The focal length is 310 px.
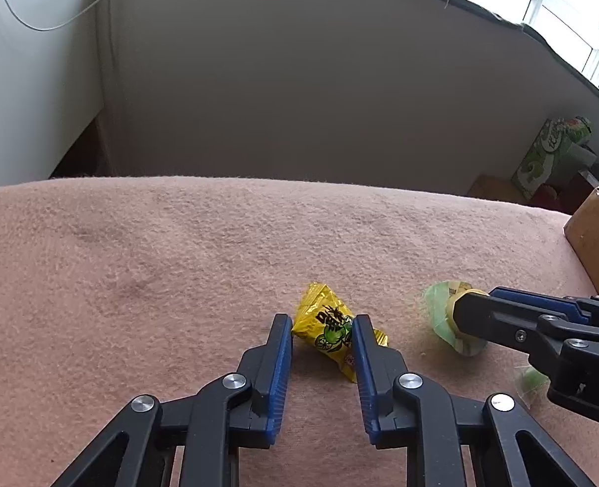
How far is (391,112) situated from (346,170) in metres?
0.179

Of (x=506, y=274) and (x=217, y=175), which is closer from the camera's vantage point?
(x=506, y=274)

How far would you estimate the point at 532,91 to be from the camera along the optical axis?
539mm

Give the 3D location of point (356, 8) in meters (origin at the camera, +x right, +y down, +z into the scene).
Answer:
(0.091, -0.420, 0.419)

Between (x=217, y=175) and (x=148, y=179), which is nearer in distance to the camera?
(x=148, y=179)

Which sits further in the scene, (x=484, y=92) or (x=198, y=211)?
(x=484, y=92)

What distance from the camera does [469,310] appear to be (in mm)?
119

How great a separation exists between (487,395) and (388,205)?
0.437ft

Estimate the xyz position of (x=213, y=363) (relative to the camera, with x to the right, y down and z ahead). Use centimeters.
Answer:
(-3.6, 4.9, 11.6)

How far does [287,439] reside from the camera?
0.100 meters

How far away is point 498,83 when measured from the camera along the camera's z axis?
0.534 metres

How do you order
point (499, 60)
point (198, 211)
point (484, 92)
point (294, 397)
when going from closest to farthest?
point (294, 397)
point (198, 211)
point (499, 60)
point (484, 92)

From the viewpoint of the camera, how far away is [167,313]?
0.127 m

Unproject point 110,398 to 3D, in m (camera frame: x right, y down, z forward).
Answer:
(-0.080, 0.063, 0.097)

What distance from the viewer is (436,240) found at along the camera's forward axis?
182 mm

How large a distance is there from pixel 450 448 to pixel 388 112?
0.657 meters

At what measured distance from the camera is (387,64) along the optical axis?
0.511 meters

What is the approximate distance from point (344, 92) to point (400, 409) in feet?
1.968

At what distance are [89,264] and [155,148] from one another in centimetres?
55.9

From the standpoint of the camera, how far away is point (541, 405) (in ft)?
0.369

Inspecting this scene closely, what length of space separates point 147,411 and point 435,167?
810mm

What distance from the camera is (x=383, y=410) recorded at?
0.230 feet

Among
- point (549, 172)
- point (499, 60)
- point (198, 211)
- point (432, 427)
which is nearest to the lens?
point (432, 427)
